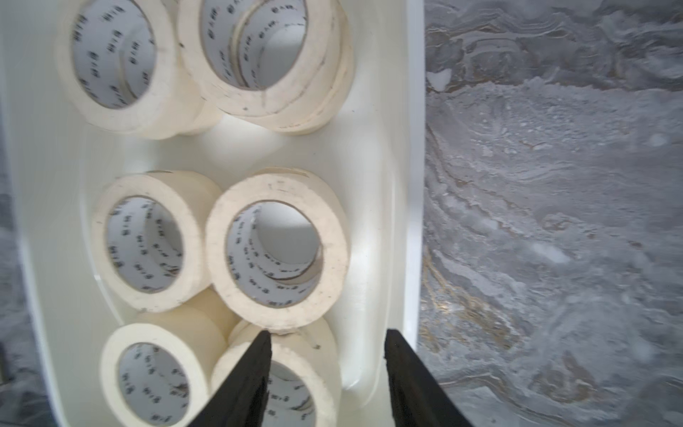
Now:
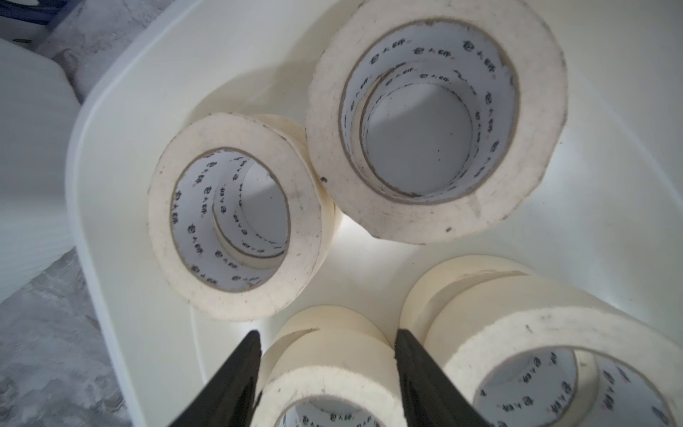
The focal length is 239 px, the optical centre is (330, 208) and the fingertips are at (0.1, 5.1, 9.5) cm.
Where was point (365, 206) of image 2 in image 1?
[202, 75]
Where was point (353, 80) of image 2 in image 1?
out of view
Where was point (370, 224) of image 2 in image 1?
[203, 88]
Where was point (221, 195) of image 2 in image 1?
[133, 47]
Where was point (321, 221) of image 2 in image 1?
[172, 75]
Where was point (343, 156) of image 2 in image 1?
[197, 33]
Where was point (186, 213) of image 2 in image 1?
[91, 42]
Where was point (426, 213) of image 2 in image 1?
[235, 93]
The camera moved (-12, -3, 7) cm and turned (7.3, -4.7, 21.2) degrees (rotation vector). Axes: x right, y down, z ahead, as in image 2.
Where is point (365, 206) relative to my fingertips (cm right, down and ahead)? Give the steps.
In image 1: (202, 75)
Lens distortion: small
With the camera's turn undone = (202, 75) rotated by (-7.3, 4.7, -21.2) degrees = (201, 162)
Disparity in x = 201 - 365 = -164 px
Pixels from centre = 201 - 330 = -129 px
Depth = (focal length · move right - pixels from centre · move ahead) / disparity = (239 · (-12) - (-129) · 7) / (-164) = (-2868 - (-903)) / (-164) = -1965 / (-164) = 12.0 cm
Right of the camera = (x - centre x) · depth / focal length = (365 - 330) · 12.0 / 239 = 1.8 cm
Down from the camera = (y - centre y) · depth / focal length = (206 - 208) · 12.0 / 239 = -0.1 cm
Offset = (right, down, depth) - fingertips = (1.8, -0.1, 12.0) - (0.1, 5.1, 9.5) = (1.7, -5.2, 2.5) cm
Between the fingers? no
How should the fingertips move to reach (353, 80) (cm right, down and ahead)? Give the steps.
In image 1: out of view, so can't triangulate
Estimated depth ≈ 12.6 cm
Right of the camera ≈ 1.2 cm
Down from the camera ≈ -6.3 cm
Offset = (right, down, depth) - fingertips = (1.2, -6.3, 12.6) - (0.1, 5.1, 9.5) = (1.1, -11.4, 3.1) cm
Between the fingers? no
